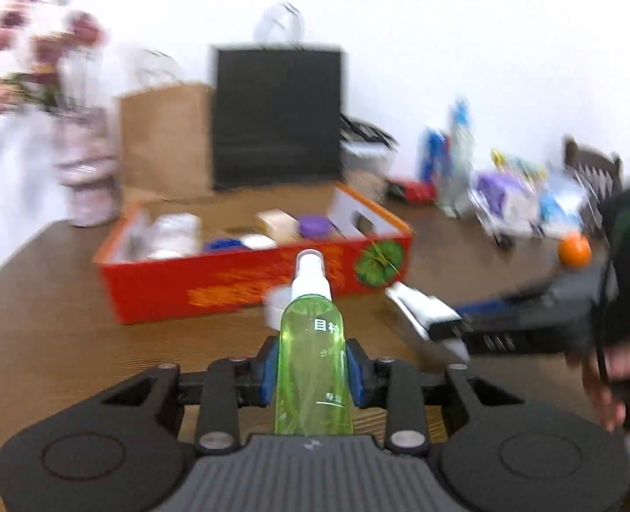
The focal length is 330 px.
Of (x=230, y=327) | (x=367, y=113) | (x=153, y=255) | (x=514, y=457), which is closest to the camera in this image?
(x=514, y=457)

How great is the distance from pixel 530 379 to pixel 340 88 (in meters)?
0.56

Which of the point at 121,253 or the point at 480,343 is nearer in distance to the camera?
the point at 480,343

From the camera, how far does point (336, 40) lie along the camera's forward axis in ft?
2.01

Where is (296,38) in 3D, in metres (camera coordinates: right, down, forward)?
(-0.040, -0.471, 0.595)

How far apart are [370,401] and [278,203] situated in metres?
0.45

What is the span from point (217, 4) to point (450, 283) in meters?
0.70

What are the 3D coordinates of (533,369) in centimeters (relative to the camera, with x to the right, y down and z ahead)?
(20.7, 10.6, 24.4)

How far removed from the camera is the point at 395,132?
2.420 feet

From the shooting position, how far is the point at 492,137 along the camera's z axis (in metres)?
0.79

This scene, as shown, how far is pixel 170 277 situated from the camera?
284mm

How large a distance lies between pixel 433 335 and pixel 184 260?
0.731 feet

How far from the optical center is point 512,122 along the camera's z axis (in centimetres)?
78.3

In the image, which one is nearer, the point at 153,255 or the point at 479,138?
the point at 153,255

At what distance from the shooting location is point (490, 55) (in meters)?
0.68

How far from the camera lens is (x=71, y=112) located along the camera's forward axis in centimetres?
44.9

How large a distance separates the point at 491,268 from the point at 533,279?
0.07m

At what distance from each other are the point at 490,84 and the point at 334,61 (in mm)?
495

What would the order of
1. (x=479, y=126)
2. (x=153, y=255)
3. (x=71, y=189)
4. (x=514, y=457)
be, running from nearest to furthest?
(x=514, y=457)
(x=153, y=255)
(x=71, y=189)
(x=479, y=126)

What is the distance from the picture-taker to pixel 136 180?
0.59 metres

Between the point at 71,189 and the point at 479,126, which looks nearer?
the point at 71,189

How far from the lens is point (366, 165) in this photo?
657mm

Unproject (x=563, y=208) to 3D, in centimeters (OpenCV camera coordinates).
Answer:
(56.1, -11.1, 57.7)
